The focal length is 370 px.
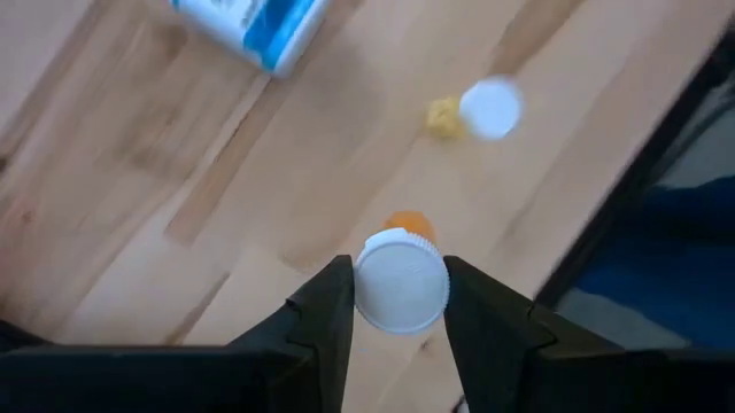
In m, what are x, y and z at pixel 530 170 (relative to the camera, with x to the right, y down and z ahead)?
(0.107, -0.026, 0.248)

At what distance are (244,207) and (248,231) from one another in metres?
0.014

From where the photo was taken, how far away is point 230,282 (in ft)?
0.715

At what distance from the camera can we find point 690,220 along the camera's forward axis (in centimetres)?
27.2

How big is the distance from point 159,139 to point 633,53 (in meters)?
0.304

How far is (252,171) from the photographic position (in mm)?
210

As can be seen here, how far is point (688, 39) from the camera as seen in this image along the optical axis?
0.845 feet

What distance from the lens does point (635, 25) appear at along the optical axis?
24.7 centimetres

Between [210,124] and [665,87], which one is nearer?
[210,124]

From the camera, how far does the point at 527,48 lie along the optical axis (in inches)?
9.18

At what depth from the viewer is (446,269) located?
0.314 feet

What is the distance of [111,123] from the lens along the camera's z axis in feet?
0.626

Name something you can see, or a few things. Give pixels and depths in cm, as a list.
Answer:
- white cap (400, 281): 9.7 cm

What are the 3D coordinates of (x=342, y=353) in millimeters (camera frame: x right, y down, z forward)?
(-6, 32, 83)

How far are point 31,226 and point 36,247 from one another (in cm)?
1.1

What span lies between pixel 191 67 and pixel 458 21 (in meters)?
0.154

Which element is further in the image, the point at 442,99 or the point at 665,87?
the point at 665,87

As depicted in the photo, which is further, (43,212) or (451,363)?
(451,363)
